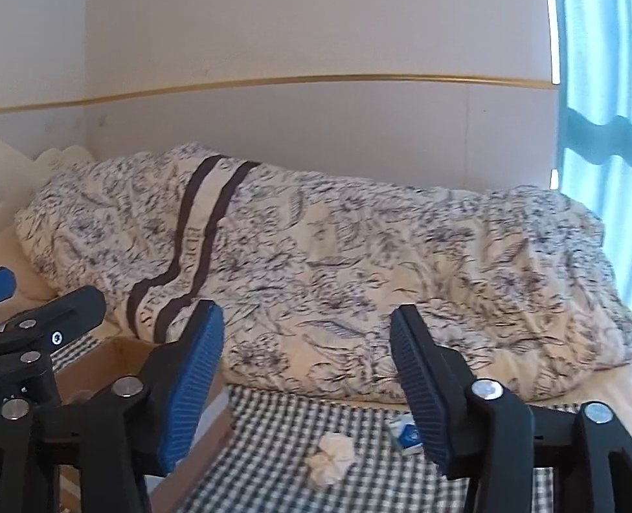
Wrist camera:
I want to know how far the spot at pixel (412,177) is from the camera.

about 1.340 m

From the camera, how far is the spot at pixel (172,157)?

about 1.104 m

the camera and the spot at pixel (6,68) less than 2.3 m apart?

yep

Is the spot at pixel (296,302) farther from the camera than the spot at pixel (212,118)?

nope

the depth at the spot at pixel (541,48)?

about 1.059 m

What's the z-distance of the spot at pixel (368,155) from the camera?

about 1.355 m

